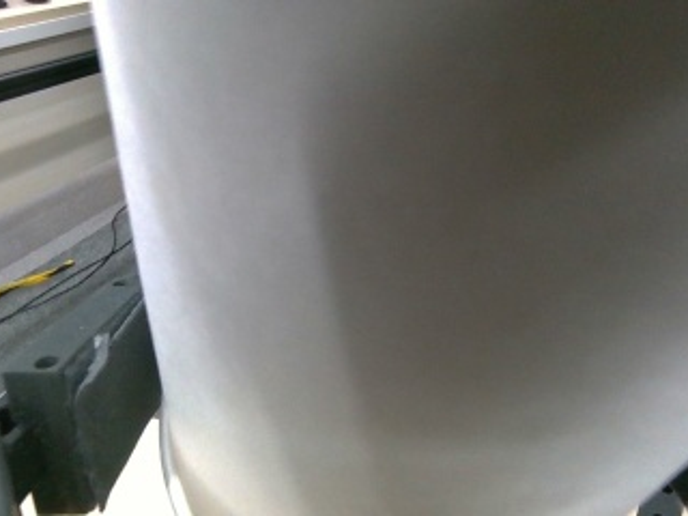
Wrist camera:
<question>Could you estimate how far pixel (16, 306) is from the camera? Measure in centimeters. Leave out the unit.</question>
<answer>136.0</answer>
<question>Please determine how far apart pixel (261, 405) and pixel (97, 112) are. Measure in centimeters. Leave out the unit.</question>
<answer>176.0</answer>
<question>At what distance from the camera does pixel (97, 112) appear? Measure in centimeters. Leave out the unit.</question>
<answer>153.3</answer>
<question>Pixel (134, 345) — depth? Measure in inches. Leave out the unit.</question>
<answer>3.0</answer>
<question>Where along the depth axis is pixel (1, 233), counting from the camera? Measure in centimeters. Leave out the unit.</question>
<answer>159.7</answer>
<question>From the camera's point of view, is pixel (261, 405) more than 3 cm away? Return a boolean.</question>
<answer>True</answer>
